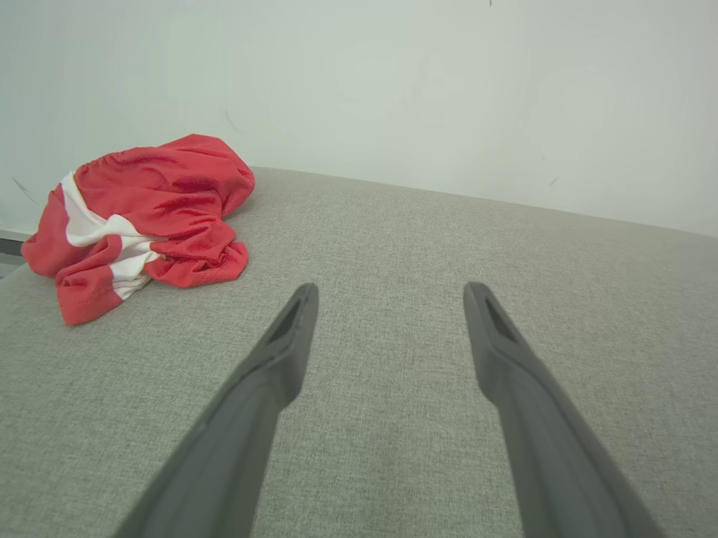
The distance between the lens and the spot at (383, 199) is 43.5 cm.
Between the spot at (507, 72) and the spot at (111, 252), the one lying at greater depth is the spot at (507, 72).
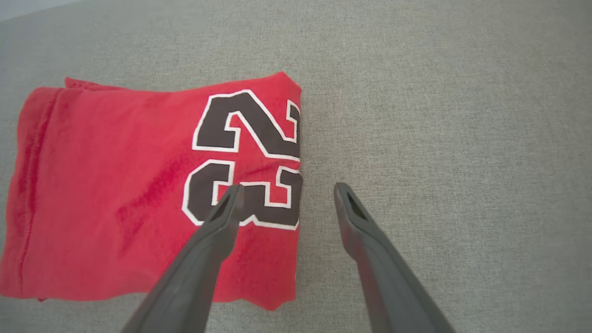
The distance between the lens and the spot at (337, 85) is 19.0 cm.
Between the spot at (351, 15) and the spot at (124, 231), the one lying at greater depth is the spot at (351, 15).
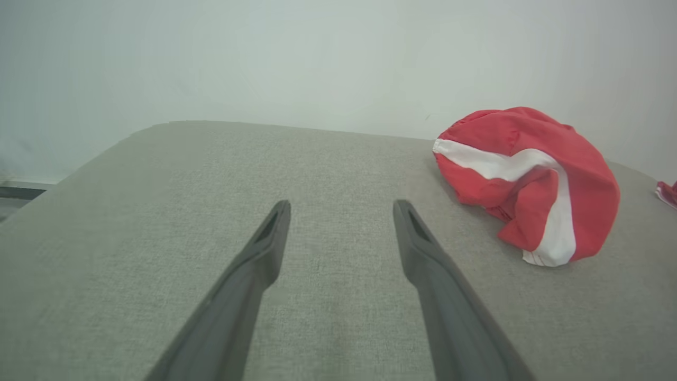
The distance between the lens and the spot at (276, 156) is 35.1 cm.
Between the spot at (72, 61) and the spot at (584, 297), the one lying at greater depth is the spot at (72, 61).
